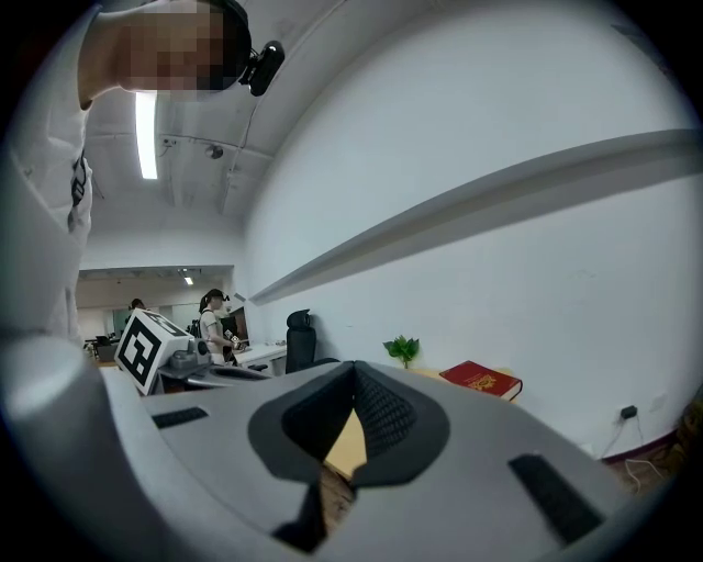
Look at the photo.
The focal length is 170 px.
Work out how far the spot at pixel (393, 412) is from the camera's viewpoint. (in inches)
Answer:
About 2.4 in from the camera.
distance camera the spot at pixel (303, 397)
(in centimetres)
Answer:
About 5.8 cm from the camera.
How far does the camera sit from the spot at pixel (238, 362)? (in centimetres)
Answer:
I'd estimate 138.1 cm.
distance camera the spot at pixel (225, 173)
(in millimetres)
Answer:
About 1860 mm.
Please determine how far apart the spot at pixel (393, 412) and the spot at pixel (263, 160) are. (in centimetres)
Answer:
278.6 cm or so.
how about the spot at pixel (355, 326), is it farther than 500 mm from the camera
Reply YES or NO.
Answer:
YES
